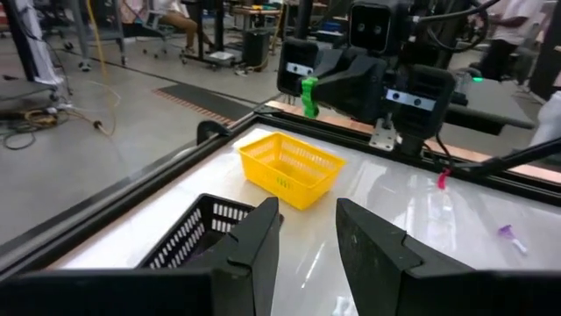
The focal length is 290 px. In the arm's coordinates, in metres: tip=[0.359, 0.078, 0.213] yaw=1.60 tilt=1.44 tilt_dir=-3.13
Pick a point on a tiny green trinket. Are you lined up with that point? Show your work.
Tiny green trinket: at (308, 95)
Where the gripper would land if lowered straight down: below the image
Error right in the image: about 0.010 m
Error up in the image: about 0.143 m
Image right, in the arm's axes = (cos(yaw), sin(yaw)) = (cos(1.60), sin(1.60)) = (-0.029, 1.000)
Image up, in the arm's axes = (-sin(yaw), cos(yaw)) = (-1.000, -0.029)
Move = error right * image right + error up * image up = 0.010 * (-0.029, 1.000) + 0.143 * (-1.000, -0.029) = (-0.143, 0.006) m
Target = tip + move = (0.359, 0.078) + (-0.143, 0.006) = (0.216, 0.084) m
Length of the move = sqrt((-0.143)^2 + 0.006^2) = 0.143 m
Lined up (within 0.02 m)? 0.143 >= 0.02, so no
